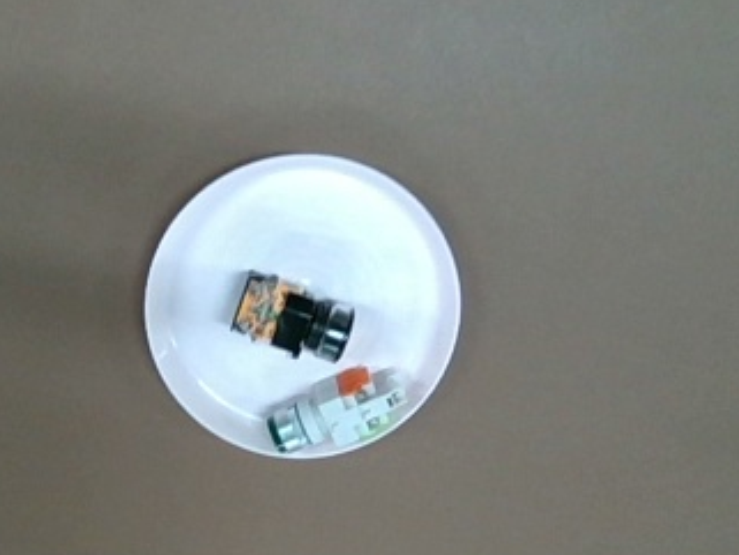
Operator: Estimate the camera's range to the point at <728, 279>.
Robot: 56.4cm
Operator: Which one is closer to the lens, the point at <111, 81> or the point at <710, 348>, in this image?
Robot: the point at <111, 81>
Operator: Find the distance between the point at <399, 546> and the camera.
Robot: 58.4cm
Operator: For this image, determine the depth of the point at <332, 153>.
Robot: 52.0cm
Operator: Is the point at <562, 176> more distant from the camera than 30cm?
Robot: yes
